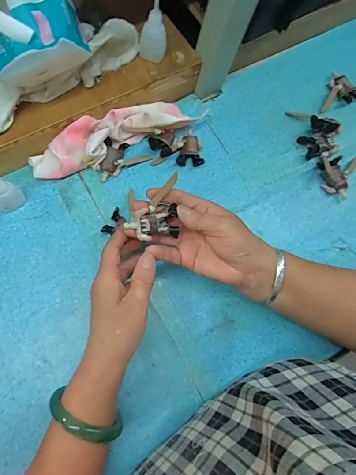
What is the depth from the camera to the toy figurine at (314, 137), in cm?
48.6
